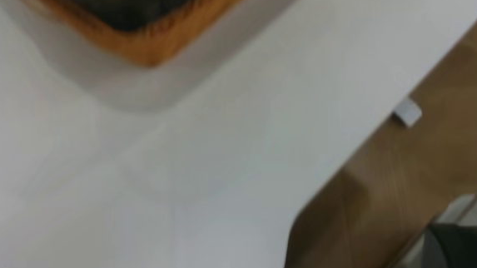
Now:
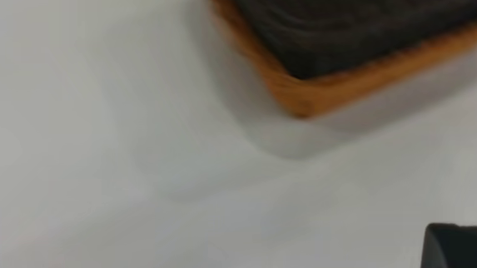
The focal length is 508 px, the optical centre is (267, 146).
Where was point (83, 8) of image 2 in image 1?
out of view
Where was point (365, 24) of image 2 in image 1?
out of view
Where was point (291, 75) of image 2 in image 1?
[121, 28]
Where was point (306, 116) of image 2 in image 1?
[157, 62]
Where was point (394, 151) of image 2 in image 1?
[258, 74]
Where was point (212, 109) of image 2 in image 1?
[49, 82]
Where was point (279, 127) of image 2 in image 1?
[132, 82]
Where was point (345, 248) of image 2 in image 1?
[235, 188]
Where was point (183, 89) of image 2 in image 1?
[7, 68]
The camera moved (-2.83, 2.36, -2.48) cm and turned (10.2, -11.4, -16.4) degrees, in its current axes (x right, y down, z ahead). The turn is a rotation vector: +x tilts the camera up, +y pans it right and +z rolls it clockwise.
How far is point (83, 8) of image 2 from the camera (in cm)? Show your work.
Match in image 1: out of view, so can't triangulate
Depth by eye ~ 50.9 cm
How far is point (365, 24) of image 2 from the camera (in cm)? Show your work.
Match in image 1: out of view, so can't triangulate
Depth by eye ~ 34.4 cm
